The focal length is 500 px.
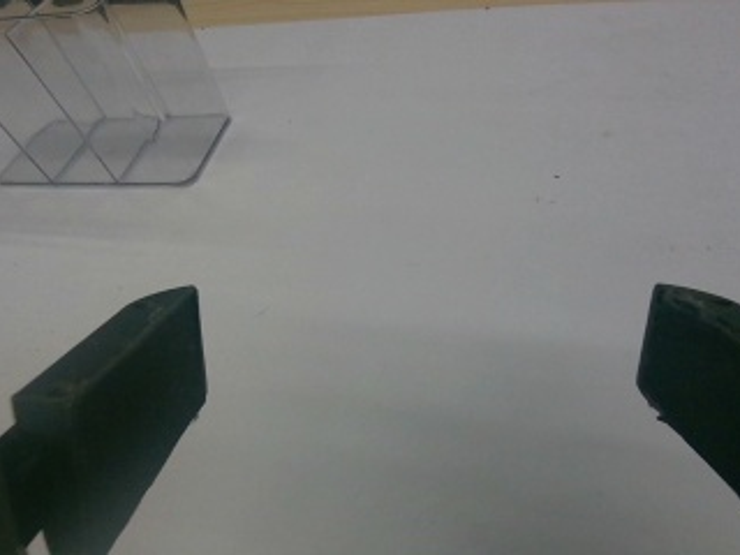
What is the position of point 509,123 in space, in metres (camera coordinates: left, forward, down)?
(-0.067, 0.240, -0.074)

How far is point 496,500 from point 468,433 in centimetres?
2.0

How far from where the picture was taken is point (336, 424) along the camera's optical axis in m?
0.162

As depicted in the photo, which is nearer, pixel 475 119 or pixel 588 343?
pixel 588 343

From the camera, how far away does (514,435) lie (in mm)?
150

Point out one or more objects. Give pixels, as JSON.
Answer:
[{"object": "clear holder", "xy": [82, 105]}]

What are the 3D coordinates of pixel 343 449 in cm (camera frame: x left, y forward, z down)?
(0.8, 15.6, 5.4)

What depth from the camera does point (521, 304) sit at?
178 mm

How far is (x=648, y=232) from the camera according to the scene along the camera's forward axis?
0.616ft

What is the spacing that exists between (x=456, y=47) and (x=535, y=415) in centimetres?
22.1

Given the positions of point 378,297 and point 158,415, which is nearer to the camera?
point 158,415

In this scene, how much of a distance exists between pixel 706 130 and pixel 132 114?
0.256 meters

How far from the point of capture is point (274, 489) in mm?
152

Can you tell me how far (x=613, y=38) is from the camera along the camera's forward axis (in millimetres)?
269

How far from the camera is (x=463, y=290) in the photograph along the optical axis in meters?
0.185

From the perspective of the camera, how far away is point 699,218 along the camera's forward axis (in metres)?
0.188

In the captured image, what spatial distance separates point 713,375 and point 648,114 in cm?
19.2

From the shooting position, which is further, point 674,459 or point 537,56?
point 537,56
